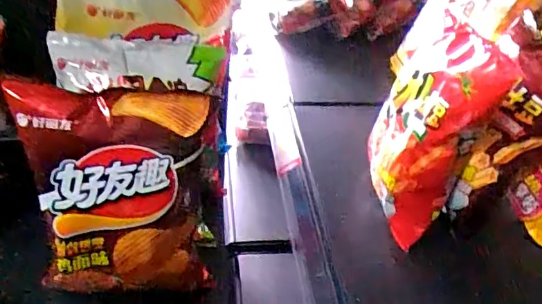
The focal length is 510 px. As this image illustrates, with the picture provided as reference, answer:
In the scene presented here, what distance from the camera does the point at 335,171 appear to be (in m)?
0.96

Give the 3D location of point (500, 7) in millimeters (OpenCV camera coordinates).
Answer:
(376, -238, 832)

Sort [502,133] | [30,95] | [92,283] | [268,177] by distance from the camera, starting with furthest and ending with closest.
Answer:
[268,177]
[502,133]
[92,283]
[30,95]

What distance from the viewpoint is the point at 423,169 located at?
532 mm

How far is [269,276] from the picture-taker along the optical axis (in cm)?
97.5

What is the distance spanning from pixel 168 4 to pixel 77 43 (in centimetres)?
11.8

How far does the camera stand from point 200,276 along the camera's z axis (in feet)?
1.67

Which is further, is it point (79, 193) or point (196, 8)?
point (196, 8)

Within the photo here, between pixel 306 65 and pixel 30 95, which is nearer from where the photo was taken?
pixel 30 95

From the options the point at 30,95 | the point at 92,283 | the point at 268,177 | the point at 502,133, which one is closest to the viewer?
the point at 30,95

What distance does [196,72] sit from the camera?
50.2cm

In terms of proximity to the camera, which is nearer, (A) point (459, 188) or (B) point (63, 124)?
(B) point (63, 124)

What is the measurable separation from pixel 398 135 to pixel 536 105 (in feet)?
0.46

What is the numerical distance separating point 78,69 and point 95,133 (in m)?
0.12

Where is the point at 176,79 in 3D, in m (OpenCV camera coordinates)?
(-0.093, -0.072, 0.496)

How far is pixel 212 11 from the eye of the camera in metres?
0.58

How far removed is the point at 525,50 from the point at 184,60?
38.1 centimetres

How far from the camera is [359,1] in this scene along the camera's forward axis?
3.397 ft

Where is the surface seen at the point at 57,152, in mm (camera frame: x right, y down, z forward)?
(-172, 0, 406)

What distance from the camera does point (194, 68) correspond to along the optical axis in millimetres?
499

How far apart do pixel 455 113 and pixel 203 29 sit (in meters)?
0.29

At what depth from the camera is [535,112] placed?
52.5 centimetres

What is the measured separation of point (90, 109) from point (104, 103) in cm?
1.1
